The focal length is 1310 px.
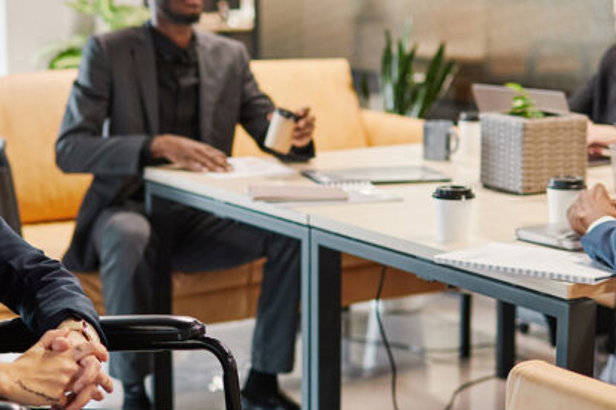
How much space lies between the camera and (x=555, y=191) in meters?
2.70

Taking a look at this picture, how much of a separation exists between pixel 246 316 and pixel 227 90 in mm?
690

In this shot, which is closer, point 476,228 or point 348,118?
point 476,228

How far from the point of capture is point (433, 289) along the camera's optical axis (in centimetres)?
398

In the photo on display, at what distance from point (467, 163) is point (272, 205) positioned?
84 centimetres

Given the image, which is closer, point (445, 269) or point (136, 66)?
point (445, 269)

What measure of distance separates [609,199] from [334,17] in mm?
5186

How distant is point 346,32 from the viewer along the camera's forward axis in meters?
7.56

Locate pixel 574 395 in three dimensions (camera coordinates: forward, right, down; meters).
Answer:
(1.78, 0.36, 0.26)

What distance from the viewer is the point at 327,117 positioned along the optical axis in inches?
194

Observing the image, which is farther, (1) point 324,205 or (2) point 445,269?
(1) point 324,205

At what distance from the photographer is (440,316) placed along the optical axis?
17.2ft

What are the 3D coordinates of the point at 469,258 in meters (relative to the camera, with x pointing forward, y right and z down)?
(2.51, 0.30, 0.10)

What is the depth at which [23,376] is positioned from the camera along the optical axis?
184cm

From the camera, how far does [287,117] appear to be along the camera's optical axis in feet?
11.8

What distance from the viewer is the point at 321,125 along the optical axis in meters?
4.90

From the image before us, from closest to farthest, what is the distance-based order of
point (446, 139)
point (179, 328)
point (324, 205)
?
1. point (179, 328)
2. point (324, 205)
3. point (446, 139)

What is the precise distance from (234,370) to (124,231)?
1698 mm

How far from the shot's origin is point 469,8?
6.62 metres

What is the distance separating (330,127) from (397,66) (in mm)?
1816

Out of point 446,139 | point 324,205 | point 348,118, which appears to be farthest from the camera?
point 348,118

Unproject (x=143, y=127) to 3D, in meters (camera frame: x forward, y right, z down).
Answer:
(3.84, -0.48, -0.23)

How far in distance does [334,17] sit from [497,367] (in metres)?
3.67
